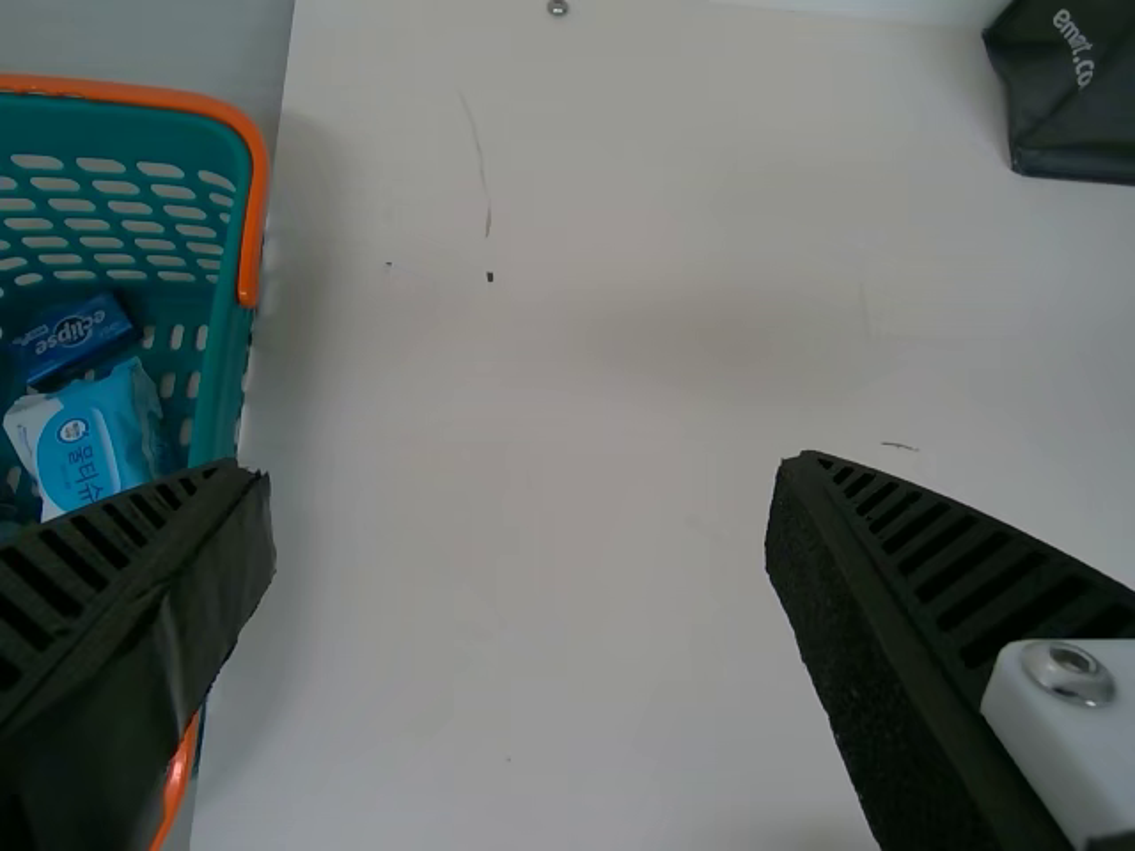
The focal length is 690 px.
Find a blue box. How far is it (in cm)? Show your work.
Pixel: (75, 339)
Edge pixels: (57, 307), (88, 367)
Size in the image = √((88 - 57)² + (367 - 307)²) = 68 px
Physical size ≈ 4.8 cm
Depth = focal length · physical size / size in the image = 690 · 4.8 / 68 = 48.7 cm
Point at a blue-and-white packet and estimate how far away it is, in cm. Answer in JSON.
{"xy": [100, 445], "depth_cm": 42.6}
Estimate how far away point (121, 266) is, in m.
0.48
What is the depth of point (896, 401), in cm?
41.1
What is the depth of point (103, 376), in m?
0.49
